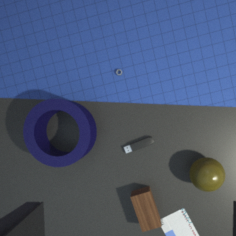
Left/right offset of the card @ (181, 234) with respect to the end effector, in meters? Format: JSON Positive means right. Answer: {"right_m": 0.084}
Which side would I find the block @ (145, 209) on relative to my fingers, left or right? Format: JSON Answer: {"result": "right"}
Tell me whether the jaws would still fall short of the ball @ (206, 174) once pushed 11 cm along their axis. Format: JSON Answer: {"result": true}
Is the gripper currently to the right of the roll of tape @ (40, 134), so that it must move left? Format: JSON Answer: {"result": true}
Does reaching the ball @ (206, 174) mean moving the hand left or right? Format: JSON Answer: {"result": "right"}
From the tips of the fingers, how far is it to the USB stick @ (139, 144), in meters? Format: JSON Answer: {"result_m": 0.277}
